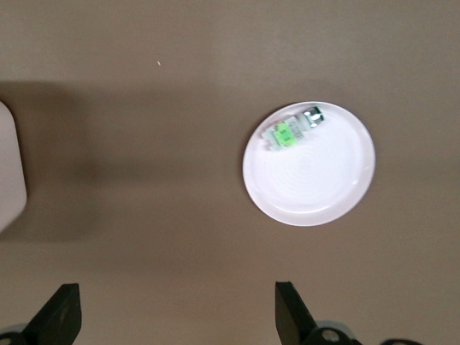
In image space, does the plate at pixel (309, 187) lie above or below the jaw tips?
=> above
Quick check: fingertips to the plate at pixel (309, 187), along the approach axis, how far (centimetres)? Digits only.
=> 32.9
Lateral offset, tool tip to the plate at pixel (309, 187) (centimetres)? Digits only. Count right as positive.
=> +17.9
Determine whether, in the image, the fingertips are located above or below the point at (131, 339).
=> above
